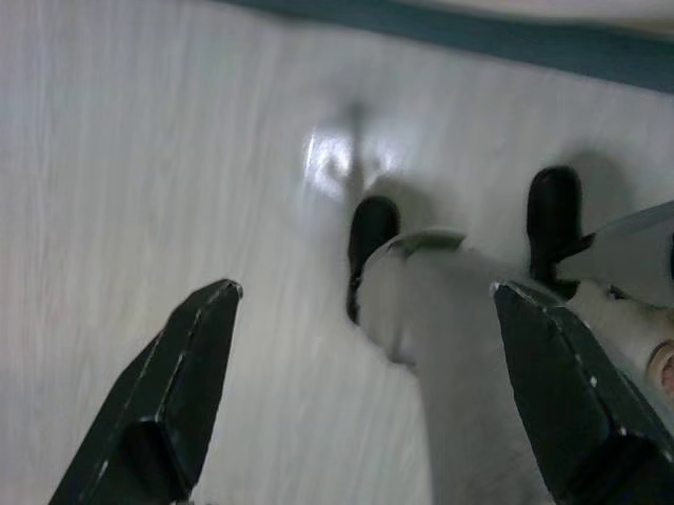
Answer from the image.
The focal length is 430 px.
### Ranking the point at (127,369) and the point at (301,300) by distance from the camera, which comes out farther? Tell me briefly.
The point at (301,300) is more distant.

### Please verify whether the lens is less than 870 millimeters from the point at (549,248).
Yes.

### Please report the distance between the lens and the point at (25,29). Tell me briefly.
I'd estimate 591 millimeters.

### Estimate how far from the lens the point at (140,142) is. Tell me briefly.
610 millimeters, roughly.

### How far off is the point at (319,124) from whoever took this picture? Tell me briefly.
Estimated at 596 millimeters.

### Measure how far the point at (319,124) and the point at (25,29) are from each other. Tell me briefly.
Around 426 millimeters, point to point.

